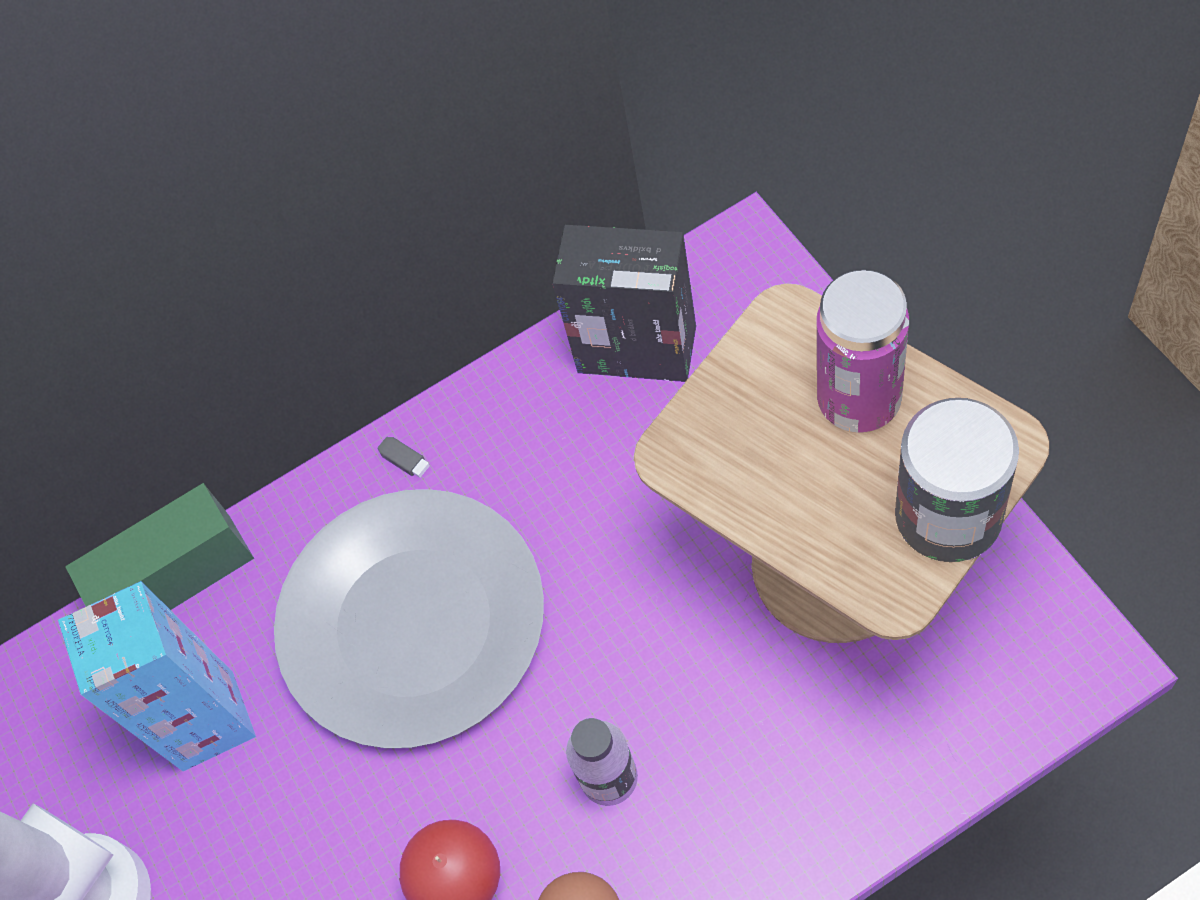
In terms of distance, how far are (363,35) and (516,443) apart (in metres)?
0.417

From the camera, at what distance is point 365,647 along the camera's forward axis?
1356 millimetres

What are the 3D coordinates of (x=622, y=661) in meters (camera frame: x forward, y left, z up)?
(1.326, -0.019, -0.176)

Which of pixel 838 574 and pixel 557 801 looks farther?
pixel 557 801

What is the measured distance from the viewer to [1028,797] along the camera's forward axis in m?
2.080

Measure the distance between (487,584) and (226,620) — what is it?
233 millimetres

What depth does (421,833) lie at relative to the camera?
1220mm

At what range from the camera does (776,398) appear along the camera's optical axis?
3.849ft

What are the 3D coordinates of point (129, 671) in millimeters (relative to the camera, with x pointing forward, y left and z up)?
(1150, 340, -160)

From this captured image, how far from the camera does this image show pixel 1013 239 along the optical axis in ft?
8.081

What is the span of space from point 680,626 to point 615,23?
1680mm

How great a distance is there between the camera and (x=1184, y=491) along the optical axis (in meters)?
2.243

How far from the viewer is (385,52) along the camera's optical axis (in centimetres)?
153.1

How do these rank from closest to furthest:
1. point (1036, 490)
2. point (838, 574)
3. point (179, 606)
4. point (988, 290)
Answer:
point (838, 574) → point (179, 606) → point (1036, 490) → point (988, 290)

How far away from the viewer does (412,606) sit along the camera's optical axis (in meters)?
1.368

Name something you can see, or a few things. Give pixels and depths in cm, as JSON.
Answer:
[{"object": "block", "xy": [166, 553], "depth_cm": 134.7}, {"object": "box", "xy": [626, 301], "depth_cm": 132.7}]

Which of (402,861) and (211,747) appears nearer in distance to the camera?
(402,861)

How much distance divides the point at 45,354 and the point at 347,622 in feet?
1.546
